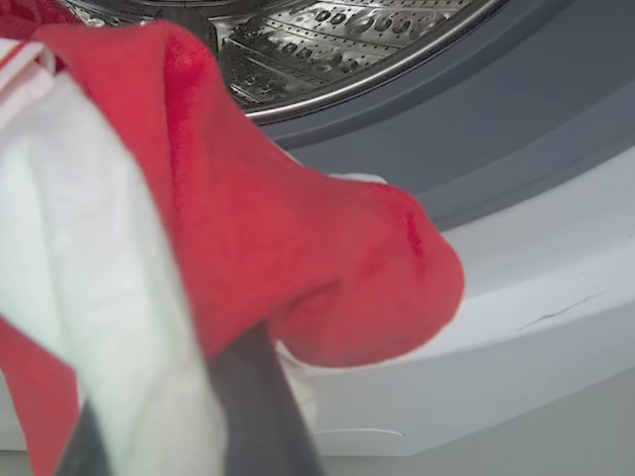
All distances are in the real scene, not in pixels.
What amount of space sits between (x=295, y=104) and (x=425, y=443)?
35.5 centimetres

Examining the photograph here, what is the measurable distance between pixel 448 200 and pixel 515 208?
0.037 metres

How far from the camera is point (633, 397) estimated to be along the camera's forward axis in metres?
0.738

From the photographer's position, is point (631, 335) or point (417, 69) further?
point (631, 335)

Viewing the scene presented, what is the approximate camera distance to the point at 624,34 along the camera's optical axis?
0.575ft

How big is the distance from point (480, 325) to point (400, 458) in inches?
13.58

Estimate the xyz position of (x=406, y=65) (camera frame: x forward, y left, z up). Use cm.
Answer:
(24.7, -4.1, 8.2)

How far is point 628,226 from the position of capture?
0.241 metres

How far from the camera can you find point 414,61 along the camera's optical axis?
0.245 metres

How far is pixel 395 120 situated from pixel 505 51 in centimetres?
4.8

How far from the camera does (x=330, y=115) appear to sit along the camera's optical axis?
0.247 m

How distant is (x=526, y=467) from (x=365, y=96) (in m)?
0.532

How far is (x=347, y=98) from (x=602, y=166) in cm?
10.8

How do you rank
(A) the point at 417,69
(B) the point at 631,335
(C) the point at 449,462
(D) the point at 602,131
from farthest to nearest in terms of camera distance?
1. (C) the point at 449,462
2. (B) the point at 631,335
3. (A) the point at 417,69
4. (D) the point at 602,131

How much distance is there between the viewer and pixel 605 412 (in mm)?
705

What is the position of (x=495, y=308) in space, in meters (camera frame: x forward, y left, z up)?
(0.271, -0.086, -0.035)

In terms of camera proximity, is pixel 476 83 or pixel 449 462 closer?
pixel 476 83

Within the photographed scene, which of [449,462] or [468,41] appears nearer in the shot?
[468,41]

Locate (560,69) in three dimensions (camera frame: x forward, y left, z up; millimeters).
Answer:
(191, -83, 59)

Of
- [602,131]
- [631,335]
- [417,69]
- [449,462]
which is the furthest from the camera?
[449,462]

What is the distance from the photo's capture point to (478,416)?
0.413m

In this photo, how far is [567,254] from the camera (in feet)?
0.833

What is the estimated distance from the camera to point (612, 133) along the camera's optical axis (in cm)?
19.1
